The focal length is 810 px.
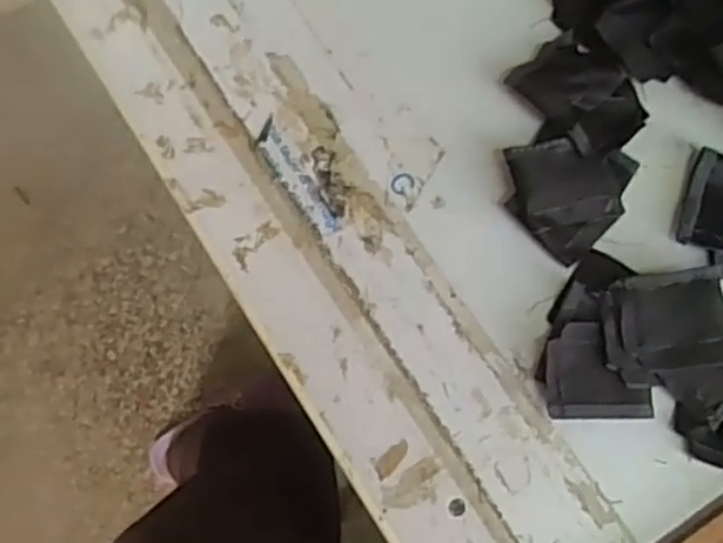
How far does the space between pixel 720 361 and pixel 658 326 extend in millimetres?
34

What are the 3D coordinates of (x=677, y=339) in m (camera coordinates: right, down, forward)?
(0.157, 0.034, 0.396)

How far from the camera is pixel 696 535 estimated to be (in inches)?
15.02

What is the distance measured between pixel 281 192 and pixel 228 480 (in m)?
0.27

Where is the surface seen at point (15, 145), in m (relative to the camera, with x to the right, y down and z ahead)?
(-0.514, -0.187, 1.234)

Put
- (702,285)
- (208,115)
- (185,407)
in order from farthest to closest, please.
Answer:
(185,407) → (208,115) → (702,285)

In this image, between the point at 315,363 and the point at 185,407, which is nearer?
the point at 315,363

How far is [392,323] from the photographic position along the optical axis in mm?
411

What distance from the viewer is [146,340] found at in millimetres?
1174

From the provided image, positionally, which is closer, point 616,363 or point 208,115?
point 616,363

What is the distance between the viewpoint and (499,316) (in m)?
0.41

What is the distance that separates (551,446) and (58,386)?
3.052 feet

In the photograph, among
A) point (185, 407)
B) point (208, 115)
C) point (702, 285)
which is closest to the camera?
point (702, 285)

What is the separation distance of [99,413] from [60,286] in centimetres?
19.6

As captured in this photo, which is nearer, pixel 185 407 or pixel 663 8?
pixel 663 8

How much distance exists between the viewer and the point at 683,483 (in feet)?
1.28

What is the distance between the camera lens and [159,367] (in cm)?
116.5

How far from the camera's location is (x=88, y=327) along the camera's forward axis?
1.18 meters

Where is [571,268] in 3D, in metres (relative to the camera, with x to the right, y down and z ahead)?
(0.109, -0.001, 0.414)

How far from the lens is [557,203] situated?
1.360ft

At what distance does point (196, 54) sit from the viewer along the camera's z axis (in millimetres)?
447

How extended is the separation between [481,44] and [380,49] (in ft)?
0.18

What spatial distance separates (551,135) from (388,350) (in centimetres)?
14.2
